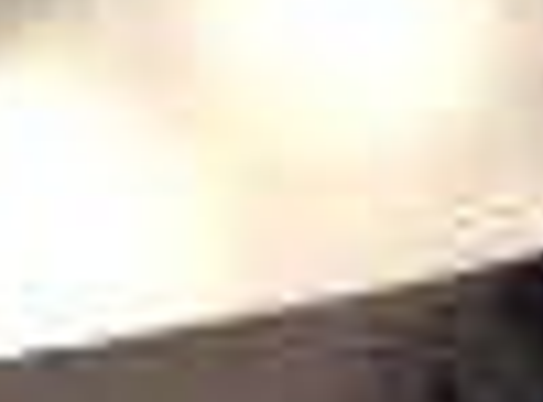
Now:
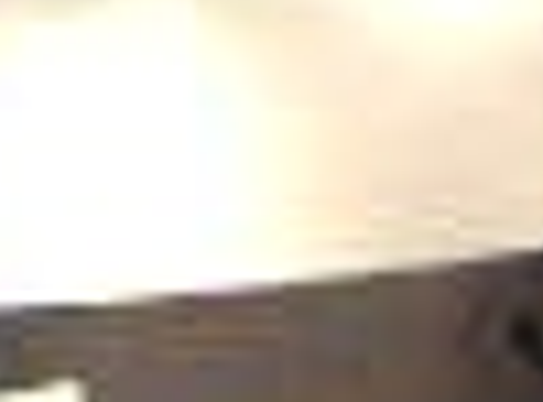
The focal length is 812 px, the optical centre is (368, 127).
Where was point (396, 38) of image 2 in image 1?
[199, 100]
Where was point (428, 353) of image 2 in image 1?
out of view
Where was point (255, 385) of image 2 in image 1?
out of view
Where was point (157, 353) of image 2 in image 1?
out of view
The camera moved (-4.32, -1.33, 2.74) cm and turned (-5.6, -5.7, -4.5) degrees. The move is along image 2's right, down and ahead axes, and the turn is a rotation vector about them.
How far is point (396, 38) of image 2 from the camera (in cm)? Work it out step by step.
Match in image 1: (199, 100)
Lens distortion: small
With the camera's turn undone = (199, 100) rotated by (5.6, 5.7, 4.5) degrees = (286, 11)
Parallax in x = 286 − 396 = -110 px
Pixels from centre = 286 − 368 = -82 px
Depth = (focal length × move right − pixels from centre × move ahead) / parallax = (812 × (-4.32) − (-82) × 2.74) / (-110) = (-3507.84 − (-224.68)) / (-110) = -3283.16 / (-110) = 29.8 cm
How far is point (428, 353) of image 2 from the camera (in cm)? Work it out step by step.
Match in image 1: out of view, so can't triangulate
Depth by eye ≈ 155.1 cm
